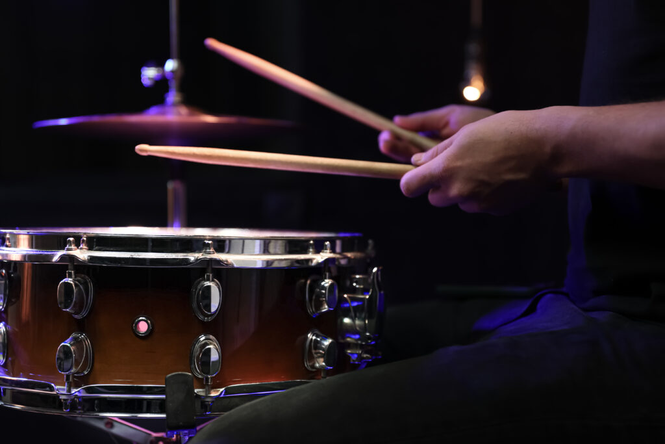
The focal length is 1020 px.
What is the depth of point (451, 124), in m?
1.16
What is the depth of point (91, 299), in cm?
89.4
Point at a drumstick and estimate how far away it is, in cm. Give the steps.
Pixel: (276, 160)
Edge pixels: (135, 148), (412, 168)
Span in the image = sqrt((412 - 135)^2 + (168 - 148)^2) = 278 px
Actual span: about 25.5 cm
Depth = focal length * actual span / span in the image = 1020 * 25.5 / 278 = 93.6 cm
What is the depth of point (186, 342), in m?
0.89
